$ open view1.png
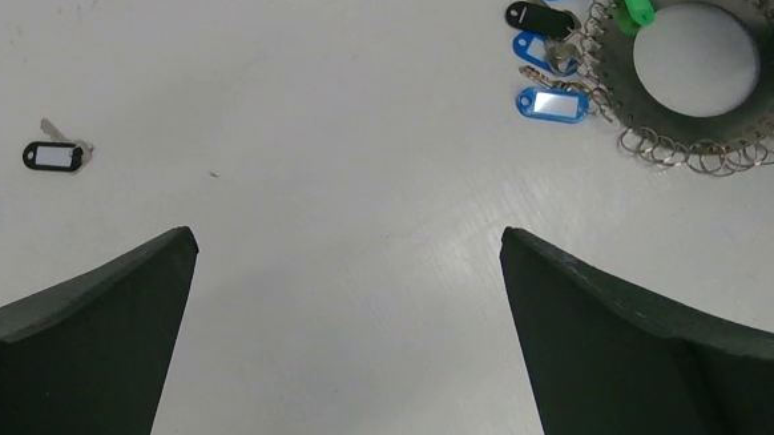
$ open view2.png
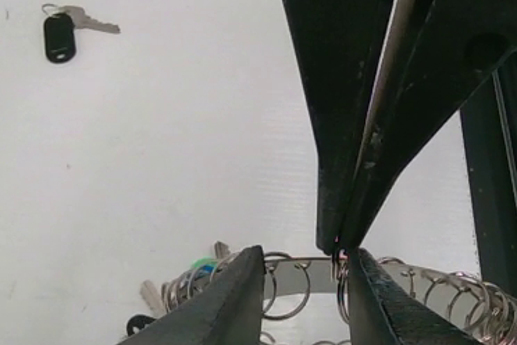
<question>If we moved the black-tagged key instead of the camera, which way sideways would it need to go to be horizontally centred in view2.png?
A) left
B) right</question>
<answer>B) right</answer>
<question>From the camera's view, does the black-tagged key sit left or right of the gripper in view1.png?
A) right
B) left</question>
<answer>A) right</answer>
